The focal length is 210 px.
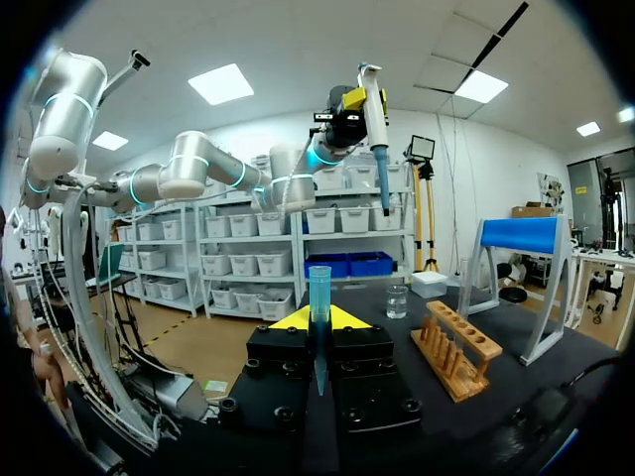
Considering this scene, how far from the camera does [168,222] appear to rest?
6.912 ft

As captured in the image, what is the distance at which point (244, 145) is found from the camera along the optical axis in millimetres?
2609

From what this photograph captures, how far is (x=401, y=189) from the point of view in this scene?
1.918m

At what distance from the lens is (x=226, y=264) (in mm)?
2172

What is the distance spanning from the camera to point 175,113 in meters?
1.994

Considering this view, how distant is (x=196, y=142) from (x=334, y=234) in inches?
62.98

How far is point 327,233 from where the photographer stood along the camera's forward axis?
198.4 centimetres

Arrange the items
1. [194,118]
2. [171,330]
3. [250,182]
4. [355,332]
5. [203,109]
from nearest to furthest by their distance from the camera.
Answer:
1. [355,332]
2. [250,182]
3. [171,330]
4. [203,109]
5. [194,118]

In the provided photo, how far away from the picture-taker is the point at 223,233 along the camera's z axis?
2.134 m

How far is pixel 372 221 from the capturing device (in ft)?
6.532

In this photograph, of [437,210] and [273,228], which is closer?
[273,228]

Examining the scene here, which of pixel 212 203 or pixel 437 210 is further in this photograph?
pixel 437 210

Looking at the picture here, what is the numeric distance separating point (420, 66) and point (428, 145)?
0.921 metres

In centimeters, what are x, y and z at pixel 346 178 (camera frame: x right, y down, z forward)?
(25.5, -53.4, 208.6)

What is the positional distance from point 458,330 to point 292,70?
2390mm

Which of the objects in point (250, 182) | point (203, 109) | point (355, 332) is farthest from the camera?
point (203, 109)

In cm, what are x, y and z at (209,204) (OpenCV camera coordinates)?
(-126.0, -29.8, 211.1)

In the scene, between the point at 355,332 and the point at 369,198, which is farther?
the point at 369,198

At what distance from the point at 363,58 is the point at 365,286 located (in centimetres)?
243.8

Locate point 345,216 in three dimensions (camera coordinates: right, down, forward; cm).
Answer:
(22.0, -13.4, 191.3)

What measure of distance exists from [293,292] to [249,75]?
94.62 inches

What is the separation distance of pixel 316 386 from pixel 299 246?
1.750 metres

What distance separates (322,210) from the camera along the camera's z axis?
6.346 feet
